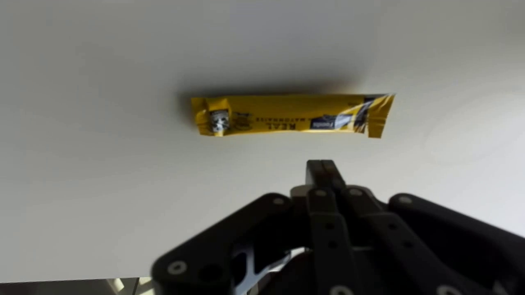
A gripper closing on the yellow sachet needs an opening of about 0.8 inches.
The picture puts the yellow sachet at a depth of 6.4 inches.
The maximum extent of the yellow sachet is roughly 4.2 inches.
